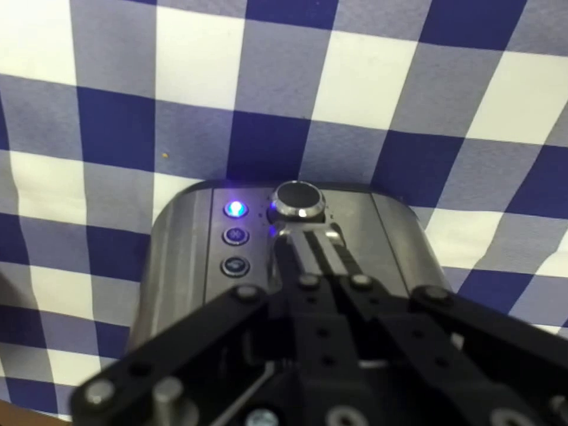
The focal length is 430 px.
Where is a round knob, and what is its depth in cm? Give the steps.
Pixel: (299, 203)
Opposite edges: (270, 199), (324, 202)
Apparent size = sqrt((324 - 270)^2 + (202 - 199)^2) = 54 px
Actual size: about 2.4 cm
Depth = focal length * actual size / apparent size = 430 * 2.4 / 54 = 19.1 cm
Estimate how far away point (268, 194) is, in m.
0.215
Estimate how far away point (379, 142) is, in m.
0.226
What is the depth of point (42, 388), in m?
0.360
